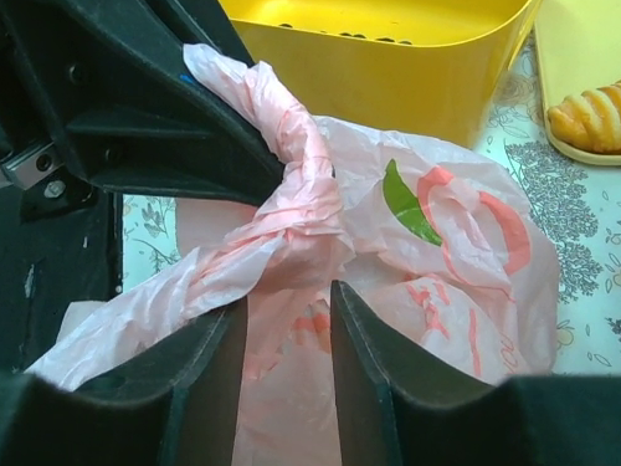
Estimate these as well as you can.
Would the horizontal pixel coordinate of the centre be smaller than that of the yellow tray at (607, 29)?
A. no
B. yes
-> B.
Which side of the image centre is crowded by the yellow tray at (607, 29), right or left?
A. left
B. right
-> B.
